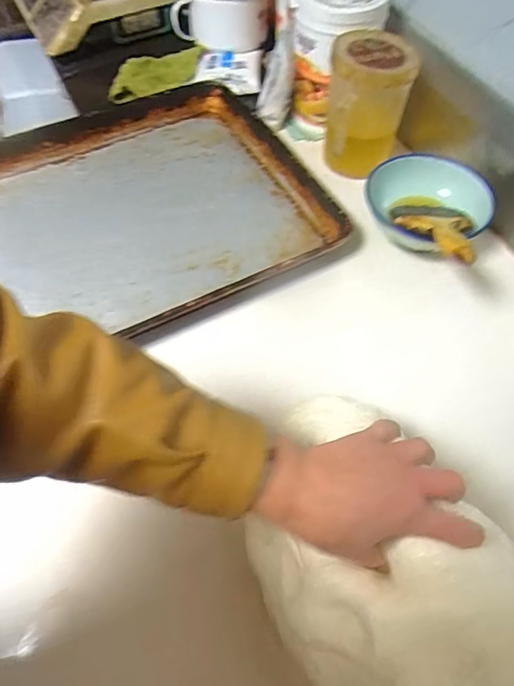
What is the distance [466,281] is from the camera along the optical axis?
656 mm

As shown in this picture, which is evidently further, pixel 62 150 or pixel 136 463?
pixel 62 150

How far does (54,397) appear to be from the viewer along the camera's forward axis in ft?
0.876

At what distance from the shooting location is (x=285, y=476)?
0.313m

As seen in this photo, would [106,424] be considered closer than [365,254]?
Yes

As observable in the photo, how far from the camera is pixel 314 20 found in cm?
69.1

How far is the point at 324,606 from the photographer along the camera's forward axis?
37.1 centimetres

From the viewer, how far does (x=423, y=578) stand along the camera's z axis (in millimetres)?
338

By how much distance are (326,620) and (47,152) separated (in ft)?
2.416

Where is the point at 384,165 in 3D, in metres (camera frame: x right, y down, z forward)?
(0.171, -0.238, 0.677)

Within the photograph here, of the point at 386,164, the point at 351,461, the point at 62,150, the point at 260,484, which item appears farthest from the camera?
the point at 62,150

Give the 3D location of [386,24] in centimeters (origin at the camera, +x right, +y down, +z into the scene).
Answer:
(18.2, -44.8, 71.0)

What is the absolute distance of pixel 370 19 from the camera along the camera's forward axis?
2.220 ft

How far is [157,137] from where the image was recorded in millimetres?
820

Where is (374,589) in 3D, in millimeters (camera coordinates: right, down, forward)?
(83, 174, 356)

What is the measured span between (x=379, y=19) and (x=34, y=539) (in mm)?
760

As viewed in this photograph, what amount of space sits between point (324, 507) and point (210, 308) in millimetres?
375

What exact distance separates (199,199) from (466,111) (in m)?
0.409

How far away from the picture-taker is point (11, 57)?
101.6 cm

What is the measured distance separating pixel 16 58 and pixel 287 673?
1.149 meters

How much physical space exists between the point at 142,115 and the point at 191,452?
70.6cm

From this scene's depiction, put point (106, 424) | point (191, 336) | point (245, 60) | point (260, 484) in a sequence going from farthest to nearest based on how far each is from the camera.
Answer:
point (245, 60) > point (191, 336) > point (260, 484) > point (106, 424)

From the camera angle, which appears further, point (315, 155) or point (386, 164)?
point (315, 155)
